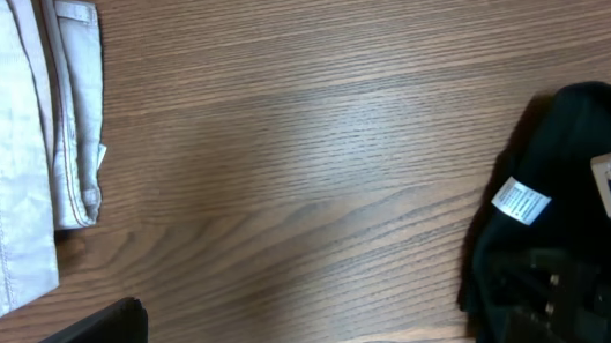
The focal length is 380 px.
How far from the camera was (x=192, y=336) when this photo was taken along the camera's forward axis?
30.7 centimetres

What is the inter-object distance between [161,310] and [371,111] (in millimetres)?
236

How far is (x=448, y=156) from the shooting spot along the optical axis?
30.9 cm

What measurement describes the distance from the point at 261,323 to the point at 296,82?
200 mm

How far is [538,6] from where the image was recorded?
0.31 meters

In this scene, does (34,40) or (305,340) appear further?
(305,340)

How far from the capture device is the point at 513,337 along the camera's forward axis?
0.09 meters

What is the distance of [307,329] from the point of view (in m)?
0.31

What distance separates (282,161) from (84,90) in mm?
156

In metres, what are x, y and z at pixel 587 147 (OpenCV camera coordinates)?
(0.233, -0.020, 0.295)

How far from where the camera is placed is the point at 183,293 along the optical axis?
307 millimetres

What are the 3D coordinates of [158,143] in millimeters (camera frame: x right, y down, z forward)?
(-115, -22, 304)

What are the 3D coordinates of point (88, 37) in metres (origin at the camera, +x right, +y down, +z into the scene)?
(-0.159, -0.098, 0.288)

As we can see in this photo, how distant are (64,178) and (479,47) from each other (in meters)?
0.33

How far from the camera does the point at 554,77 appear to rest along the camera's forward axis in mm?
309

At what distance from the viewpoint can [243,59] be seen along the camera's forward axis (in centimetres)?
30.4

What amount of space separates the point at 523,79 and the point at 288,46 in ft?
0.65

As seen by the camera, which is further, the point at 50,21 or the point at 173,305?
the point at 173,305

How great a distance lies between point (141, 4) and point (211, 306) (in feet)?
0.81

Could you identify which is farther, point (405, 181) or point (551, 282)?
point (405, 181)

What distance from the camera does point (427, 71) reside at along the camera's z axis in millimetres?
307

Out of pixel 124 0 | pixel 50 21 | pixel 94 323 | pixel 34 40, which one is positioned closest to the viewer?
pixel 94 323

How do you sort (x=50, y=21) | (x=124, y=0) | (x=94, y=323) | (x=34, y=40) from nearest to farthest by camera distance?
(x=94, y=323), (x=34, y=40), (x=50, y=21), (x=124, y=0)
